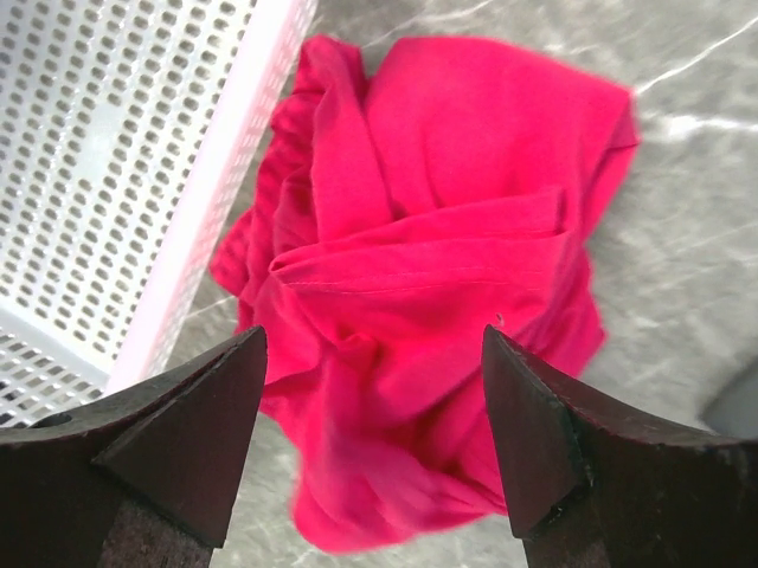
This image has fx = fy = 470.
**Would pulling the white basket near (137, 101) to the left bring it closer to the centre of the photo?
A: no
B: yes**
A: no

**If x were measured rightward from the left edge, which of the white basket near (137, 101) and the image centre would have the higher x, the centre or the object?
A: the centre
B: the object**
A: the centre

